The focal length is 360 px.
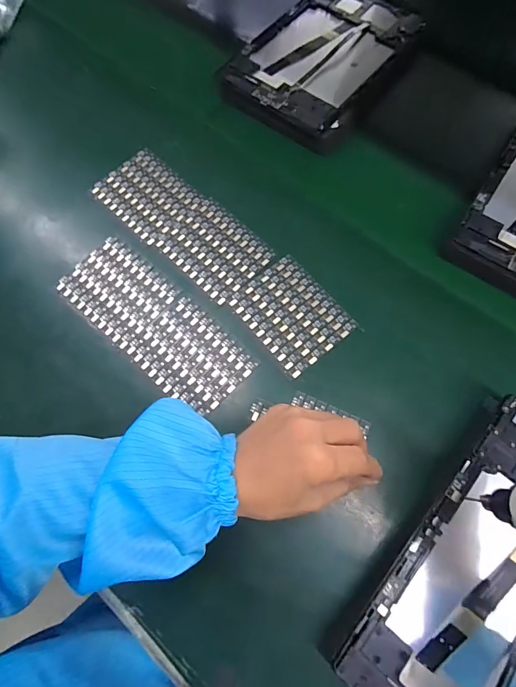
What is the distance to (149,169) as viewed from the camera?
1.315 feet

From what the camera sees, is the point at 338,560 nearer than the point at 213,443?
No

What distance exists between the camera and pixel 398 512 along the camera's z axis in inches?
11.80

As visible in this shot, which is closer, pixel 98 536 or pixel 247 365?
pixel 98 536

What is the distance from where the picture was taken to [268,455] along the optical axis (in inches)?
9.65

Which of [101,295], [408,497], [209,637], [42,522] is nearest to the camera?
[42,522]

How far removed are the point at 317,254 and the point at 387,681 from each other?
0.354 meters

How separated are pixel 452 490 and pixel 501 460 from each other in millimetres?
46

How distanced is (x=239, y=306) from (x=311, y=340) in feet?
0.249

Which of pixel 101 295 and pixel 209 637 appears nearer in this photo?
pixel 209 637

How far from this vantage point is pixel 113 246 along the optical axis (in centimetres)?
37.0

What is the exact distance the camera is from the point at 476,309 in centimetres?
34.5

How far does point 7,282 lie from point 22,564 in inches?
11.12

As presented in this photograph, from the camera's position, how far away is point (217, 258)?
0.363 m

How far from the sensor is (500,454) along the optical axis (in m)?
0.281

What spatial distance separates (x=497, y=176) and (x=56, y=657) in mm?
546

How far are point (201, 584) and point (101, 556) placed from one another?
0.092 meters

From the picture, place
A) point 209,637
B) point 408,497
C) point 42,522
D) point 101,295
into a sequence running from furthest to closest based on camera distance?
point 101,295 → point 408,497 → point 209,637 → point 42,522

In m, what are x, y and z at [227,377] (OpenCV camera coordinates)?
(-0.028, 0.030, 0.327)

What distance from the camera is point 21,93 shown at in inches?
20.72

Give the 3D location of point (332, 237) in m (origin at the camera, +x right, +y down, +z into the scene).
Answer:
(0.081, -0.116, 0.392)

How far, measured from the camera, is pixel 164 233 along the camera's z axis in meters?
0.375

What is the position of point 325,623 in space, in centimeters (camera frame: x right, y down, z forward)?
(5.2, 21.5, 27.6)
